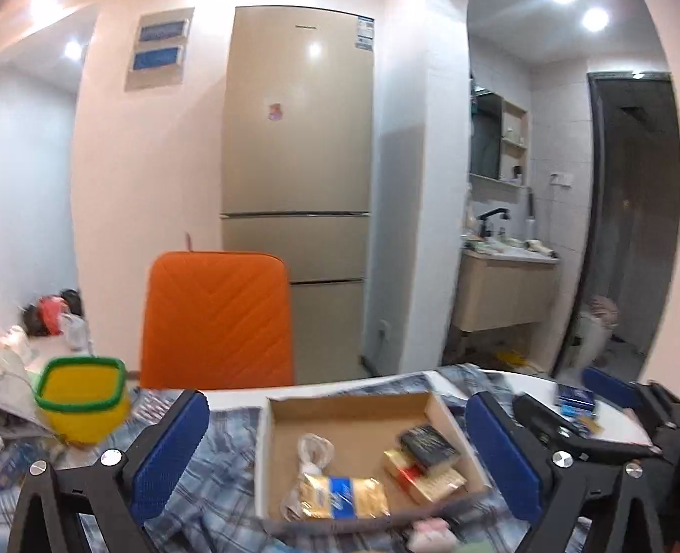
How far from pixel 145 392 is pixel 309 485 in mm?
288

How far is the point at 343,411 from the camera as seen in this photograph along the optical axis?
393 millimetres

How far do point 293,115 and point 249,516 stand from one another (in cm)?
104.3

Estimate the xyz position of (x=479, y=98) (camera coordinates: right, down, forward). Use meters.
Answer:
(0.866, -1.135, 1.542)

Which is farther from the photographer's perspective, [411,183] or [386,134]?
[386,134]

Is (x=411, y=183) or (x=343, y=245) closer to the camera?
(x=343, y=245)

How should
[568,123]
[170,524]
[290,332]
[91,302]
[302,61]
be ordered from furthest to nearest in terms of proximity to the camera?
[568,123] → [91,302] → [302,61] → [290,332] → [170,524]

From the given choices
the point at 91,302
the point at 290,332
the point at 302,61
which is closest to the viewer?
the point at 290,332

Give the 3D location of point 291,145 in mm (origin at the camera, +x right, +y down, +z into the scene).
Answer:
(-158, -435, 945)

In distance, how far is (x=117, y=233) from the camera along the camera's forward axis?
1.266 m

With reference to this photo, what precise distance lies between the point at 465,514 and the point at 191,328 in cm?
62.4

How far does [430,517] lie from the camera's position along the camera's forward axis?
0.233m

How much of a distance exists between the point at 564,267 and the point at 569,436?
2.051m

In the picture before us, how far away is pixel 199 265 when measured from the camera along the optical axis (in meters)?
0.622

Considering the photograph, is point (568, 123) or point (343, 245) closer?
point (343, 245)

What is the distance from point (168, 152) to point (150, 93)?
0.361 metres

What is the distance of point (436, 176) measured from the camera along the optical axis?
1.199 m

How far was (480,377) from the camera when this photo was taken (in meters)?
0.487

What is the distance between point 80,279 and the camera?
4.081ft

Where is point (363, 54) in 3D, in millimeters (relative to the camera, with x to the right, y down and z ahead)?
(88, -823, 911)

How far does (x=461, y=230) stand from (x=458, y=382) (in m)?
0.956

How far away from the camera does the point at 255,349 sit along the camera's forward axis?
619mm

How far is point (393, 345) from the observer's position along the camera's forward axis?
4.889ft
